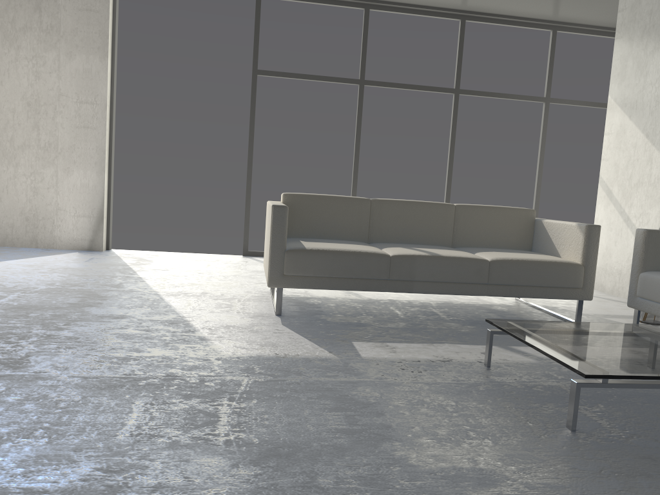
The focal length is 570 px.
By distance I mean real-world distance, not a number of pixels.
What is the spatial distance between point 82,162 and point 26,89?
0.76 metres

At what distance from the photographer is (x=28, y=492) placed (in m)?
1.22

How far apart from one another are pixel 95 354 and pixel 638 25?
14.9ft

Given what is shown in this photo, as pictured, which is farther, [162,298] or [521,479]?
[162,298]

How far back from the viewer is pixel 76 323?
2.62m

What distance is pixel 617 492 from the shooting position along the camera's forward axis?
139cm

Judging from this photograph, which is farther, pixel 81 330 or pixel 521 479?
pixel 81 330

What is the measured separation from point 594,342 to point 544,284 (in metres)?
1.15

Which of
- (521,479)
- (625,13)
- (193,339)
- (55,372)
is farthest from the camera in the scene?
(625,13)

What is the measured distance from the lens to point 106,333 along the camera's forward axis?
8.19ft

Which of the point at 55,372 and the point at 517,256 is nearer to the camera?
the point at 55,372

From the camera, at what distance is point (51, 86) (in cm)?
497

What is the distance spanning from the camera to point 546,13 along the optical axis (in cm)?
544

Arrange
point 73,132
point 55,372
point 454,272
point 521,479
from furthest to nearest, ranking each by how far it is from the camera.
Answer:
point 73,132 → point 454,272 → point 55,372 → point 521,479

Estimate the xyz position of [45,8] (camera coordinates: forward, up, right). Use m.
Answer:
(4.90, 2.05, -2.44)

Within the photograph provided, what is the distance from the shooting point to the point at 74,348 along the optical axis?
2253mm

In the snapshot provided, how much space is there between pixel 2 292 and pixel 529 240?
325cm

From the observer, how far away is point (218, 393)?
1.87m

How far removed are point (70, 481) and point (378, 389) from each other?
1.05 metres

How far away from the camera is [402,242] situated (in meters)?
3.72

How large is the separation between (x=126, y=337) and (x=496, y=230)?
244 centimetres

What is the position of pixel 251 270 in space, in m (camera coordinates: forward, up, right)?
(4.64, -0.19, -0.64)

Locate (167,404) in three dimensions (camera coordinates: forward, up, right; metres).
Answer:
(1.75, -0.48, -0.50)
